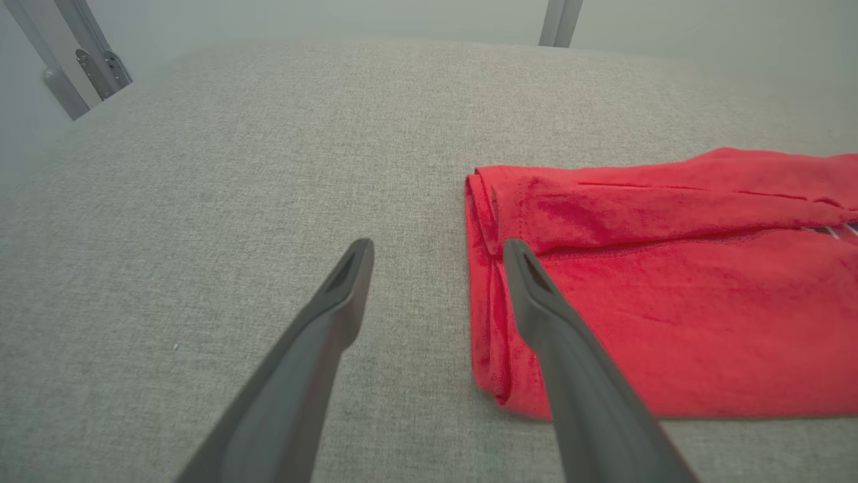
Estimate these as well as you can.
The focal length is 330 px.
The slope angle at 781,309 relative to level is 11 degrees.
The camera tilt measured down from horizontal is 51 degrees.
